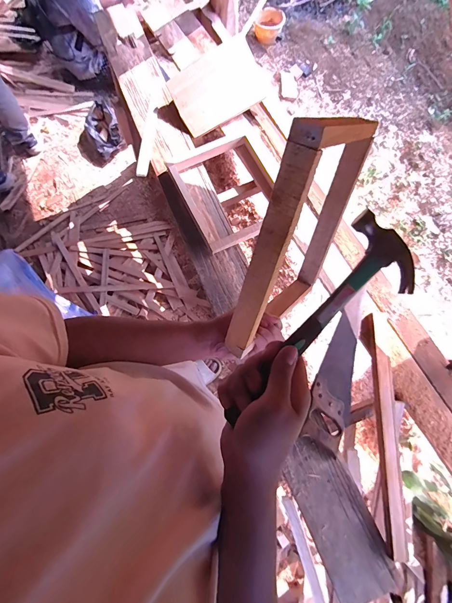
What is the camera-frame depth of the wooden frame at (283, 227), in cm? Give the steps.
Edge pixels: (315, 117), (241, 358)
Real size across the line of sight ≈ 40.8 cm
Size in pixels = √((315 − 241)² + (358 − 117)²) = 252 px
Focal length ≈ 310 px
Depth = focal length × real size ÷ size in pixels = 310 × 40.8 ÷ 252 = 50.2 cm
